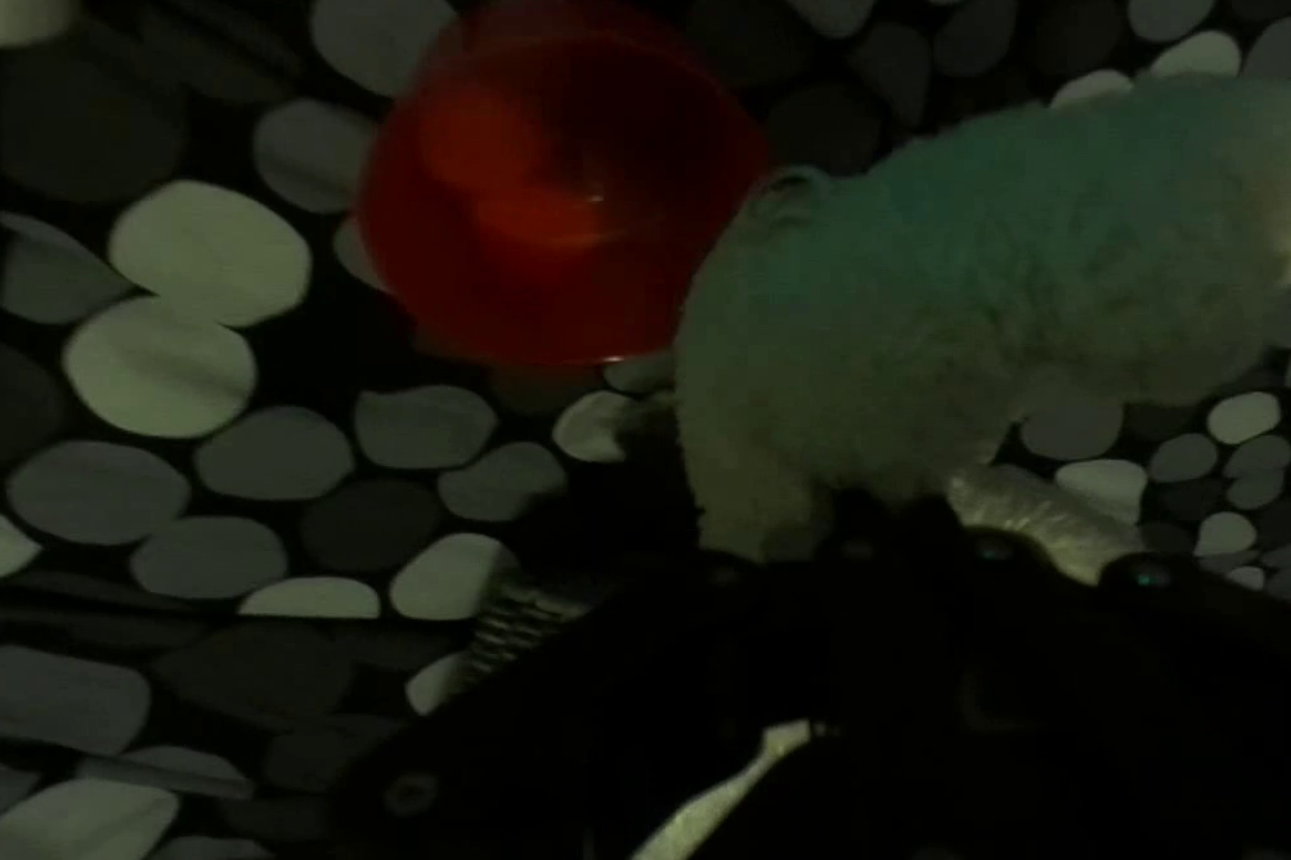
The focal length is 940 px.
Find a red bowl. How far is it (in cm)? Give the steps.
Location: (568, 153)
Edge pixels: (459, 353), (647, 17)
Apparent span = √((647 - 459)² + (353 - 17)²) = 385 px
True span ≈ 11.9 cm
Depth = focal length × true span / apparent span = 940 × 11.9 / 385 = 29.1 cm
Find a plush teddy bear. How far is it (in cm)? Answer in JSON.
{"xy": [911, 340], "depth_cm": 14.0}
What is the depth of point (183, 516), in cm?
37.7
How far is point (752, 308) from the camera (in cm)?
15.4
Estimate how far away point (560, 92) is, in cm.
28.5
